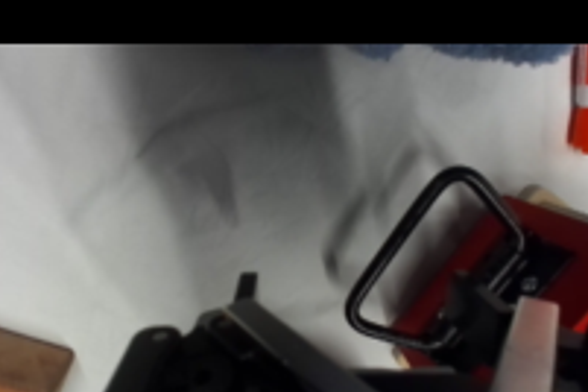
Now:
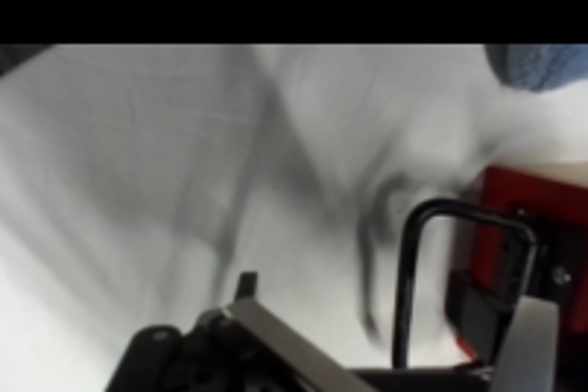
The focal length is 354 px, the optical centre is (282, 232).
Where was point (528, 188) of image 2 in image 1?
moved
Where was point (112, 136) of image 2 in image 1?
out of view
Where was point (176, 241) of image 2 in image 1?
out of view
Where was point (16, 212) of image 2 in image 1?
out of view
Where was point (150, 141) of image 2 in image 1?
out of view
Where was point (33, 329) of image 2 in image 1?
out of view
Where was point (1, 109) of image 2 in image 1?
out of view
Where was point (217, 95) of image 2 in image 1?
out of view
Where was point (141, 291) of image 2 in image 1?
out of view
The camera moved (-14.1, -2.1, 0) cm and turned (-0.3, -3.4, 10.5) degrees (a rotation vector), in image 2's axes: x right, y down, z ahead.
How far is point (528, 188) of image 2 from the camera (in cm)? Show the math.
Same point in image 1: it moved, so can't triangulate
Depth ≈ 17.0 cm
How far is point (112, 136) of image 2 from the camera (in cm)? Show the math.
Same point in image 1: out of view, so can't triangulate
Depth ≈ 16.4 cm
